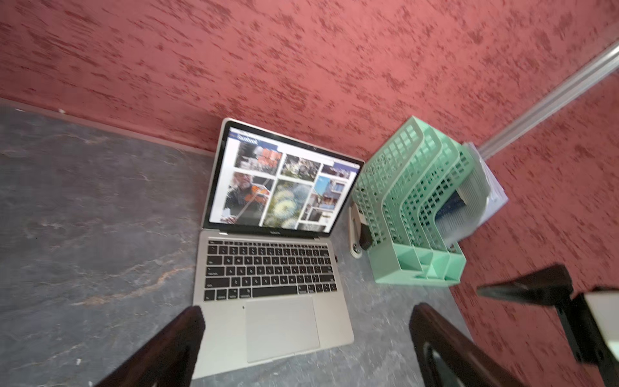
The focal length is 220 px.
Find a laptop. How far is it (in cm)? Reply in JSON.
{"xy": [269, 294], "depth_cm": 41.2}
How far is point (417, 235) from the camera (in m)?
0.67
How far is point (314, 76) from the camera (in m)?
0.46
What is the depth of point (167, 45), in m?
0.38
